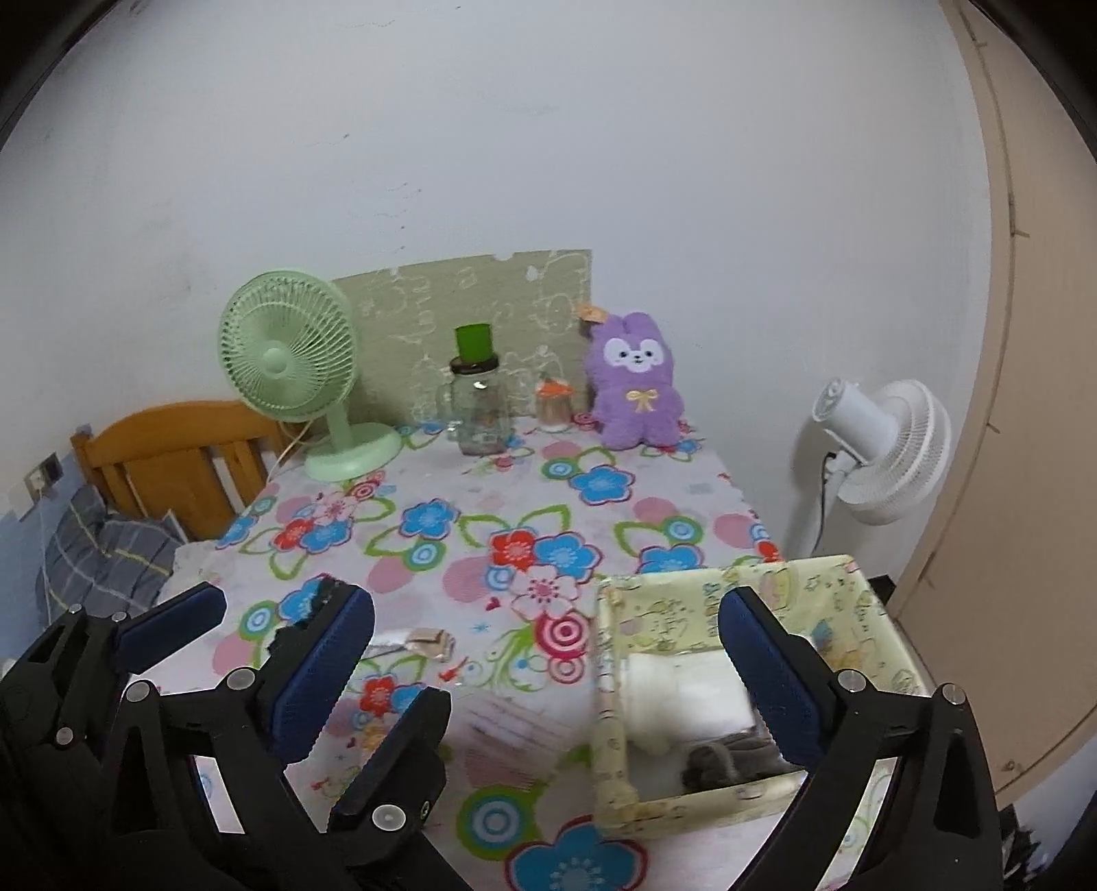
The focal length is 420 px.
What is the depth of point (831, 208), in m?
0.534
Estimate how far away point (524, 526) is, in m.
0.469
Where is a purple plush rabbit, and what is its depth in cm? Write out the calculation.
Location: (638, 381)
Edges: (587, 381), (673, 371)
Apparent size = √((673 - 587)² + (381 - 371)²) = 87 px
Real size ≈ 13.3 cm
Depth = focal length × real size / apparent size = 420 × 13.3 / 87 = 64.2 cm
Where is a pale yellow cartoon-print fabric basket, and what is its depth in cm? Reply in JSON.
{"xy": [693, 604], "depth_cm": 26.2}
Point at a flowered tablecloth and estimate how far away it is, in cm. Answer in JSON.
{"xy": [480, 508], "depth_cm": 50.3}
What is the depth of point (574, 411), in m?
0.732
